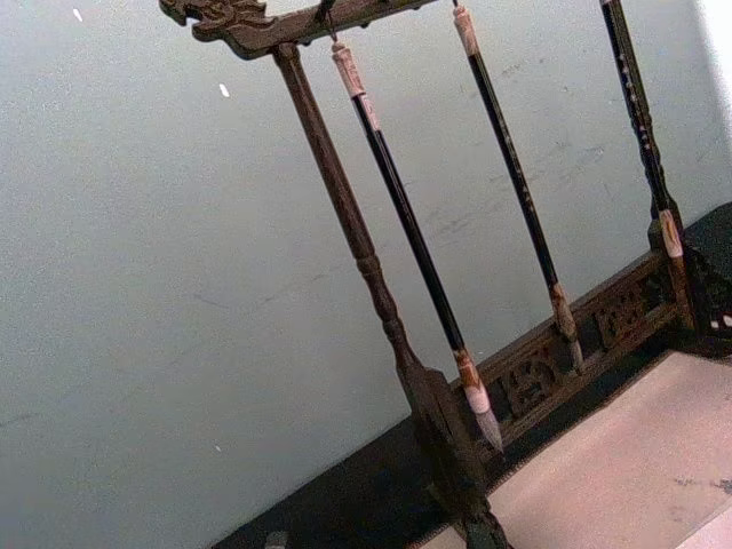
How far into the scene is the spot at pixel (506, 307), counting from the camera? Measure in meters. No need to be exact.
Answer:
0.49 meters
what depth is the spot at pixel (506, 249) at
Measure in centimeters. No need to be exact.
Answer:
48 centimeters
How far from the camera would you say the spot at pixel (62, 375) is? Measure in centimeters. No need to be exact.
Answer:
35 centimeters
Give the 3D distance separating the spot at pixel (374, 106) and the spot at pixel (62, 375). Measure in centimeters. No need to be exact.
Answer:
34 centimeters
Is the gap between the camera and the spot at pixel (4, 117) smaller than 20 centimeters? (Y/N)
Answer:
N
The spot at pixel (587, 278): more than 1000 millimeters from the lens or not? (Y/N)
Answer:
N
